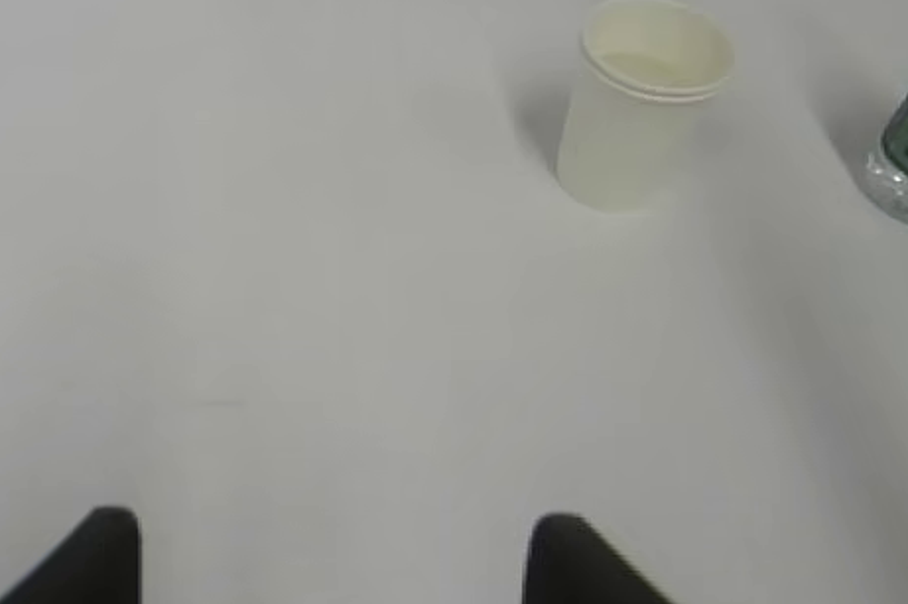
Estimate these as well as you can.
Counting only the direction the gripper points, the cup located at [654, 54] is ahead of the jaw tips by 0.376 metres.
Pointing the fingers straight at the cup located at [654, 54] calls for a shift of 0.153 metres to the right and 0.014 metres up.
